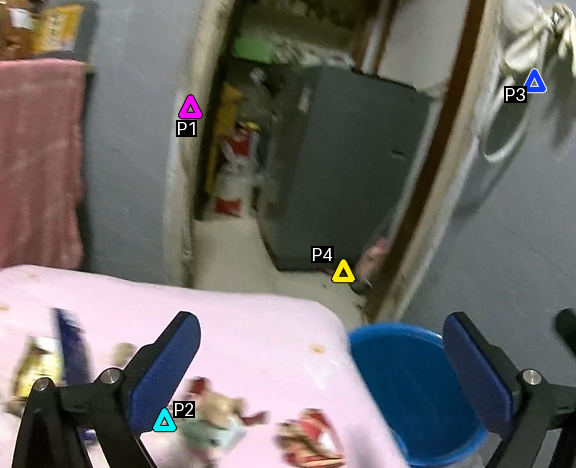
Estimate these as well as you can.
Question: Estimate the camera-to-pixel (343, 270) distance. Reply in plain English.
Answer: 130.6 cm, roughly.

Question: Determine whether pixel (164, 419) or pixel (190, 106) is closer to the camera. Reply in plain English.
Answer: Looks like pixel (164, 419).

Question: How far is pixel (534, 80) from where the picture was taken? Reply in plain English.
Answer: Roughly 44.8 cm.

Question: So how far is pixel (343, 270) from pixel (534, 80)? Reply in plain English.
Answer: I get 109.0 cm.

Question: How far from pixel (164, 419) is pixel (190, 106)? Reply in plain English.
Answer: It comes to 55.8 cm.

